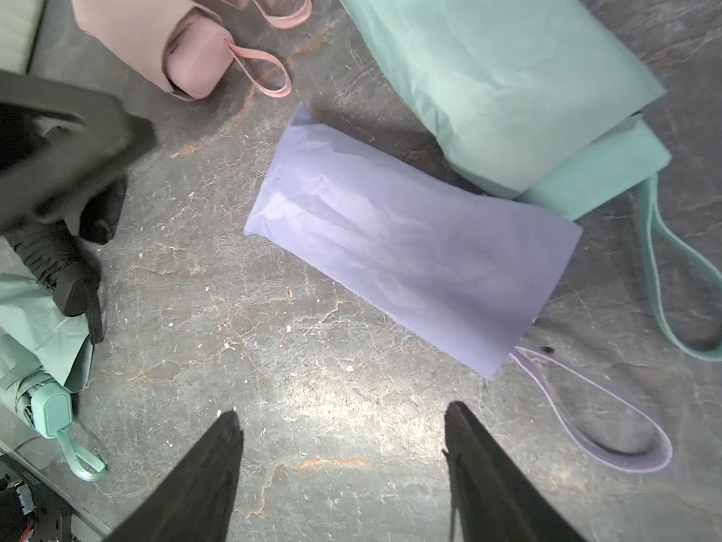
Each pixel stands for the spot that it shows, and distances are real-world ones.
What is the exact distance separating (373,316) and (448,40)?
0.142 m

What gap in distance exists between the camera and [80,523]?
13.45 inches

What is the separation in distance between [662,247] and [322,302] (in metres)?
0.176

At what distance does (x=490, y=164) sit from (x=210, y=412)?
269 mm

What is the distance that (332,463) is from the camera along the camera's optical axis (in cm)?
20.9

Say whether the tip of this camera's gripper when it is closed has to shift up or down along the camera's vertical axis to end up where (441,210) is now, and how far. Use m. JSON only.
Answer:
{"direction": "up", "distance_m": 0.073}

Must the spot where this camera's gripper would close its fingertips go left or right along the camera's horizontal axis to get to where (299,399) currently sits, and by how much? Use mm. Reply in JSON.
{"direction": "left", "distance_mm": 38}

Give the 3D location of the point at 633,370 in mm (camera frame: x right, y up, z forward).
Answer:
(123, -42, 150)

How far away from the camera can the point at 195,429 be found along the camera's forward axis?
260mm

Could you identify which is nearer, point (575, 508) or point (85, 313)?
point (575, 508)

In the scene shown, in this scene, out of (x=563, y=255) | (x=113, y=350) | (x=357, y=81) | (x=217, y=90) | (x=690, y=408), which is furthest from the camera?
(x=113, y=350)

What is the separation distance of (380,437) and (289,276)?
0.385 ft

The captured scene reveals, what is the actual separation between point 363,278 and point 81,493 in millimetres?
442

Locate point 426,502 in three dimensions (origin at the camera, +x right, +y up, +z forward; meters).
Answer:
(0.037, -0.127, 0.186)

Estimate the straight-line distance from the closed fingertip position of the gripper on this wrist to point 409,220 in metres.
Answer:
0.089

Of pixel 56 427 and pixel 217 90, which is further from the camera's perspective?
pixel 56 427

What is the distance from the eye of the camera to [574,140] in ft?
0.414

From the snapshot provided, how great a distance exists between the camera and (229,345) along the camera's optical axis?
0.244 m

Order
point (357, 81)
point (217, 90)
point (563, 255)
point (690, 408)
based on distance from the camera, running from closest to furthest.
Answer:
1. point (563, 255)
2. point (690, 408)
3. point (357, 81)
4. point (217, 90)

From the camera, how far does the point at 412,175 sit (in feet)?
0.476

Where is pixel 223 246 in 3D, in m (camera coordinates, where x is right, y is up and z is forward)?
(-0.116, 0.019, 0.246)

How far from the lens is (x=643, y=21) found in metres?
0.146

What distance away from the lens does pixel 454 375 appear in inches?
7.05

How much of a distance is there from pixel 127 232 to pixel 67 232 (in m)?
0.105

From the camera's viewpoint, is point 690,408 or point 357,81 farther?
point 357,81

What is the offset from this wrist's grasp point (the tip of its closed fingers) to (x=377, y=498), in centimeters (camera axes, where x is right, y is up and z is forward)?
(1.6, -8.6, 10.1)

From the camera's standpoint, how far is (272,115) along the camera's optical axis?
0.739 feet
